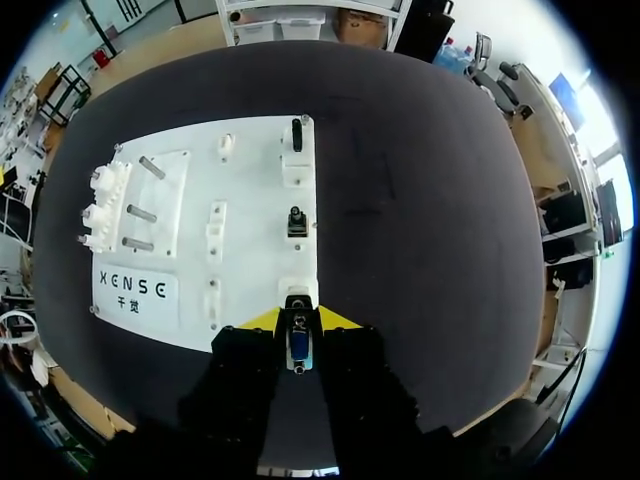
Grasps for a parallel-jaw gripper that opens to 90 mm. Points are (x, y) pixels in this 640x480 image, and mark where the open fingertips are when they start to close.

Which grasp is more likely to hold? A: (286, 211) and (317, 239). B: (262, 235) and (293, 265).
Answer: A

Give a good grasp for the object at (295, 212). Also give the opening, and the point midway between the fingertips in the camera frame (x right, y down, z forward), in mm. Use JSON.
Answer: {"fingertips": [[275, 228], [319, 226]], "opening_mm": 38, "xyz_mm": [-10, -5, 185]}

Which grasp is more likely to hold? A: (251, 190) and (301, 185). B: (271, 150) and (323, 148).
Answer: B

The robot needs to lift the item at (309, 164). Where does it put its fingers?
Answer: [[276, 147], [317, 149]]

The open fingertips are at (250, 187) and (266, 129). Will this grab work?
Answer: No

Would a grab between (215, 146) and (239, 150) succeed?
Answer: Yes

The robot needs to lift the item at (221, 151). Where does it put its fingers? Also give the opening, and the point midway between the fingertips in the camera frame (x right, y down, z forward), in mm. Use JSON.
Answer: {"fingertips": [[212, 147], [242, 151]], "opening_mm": 37, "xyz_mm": [-87, -90, 201]}

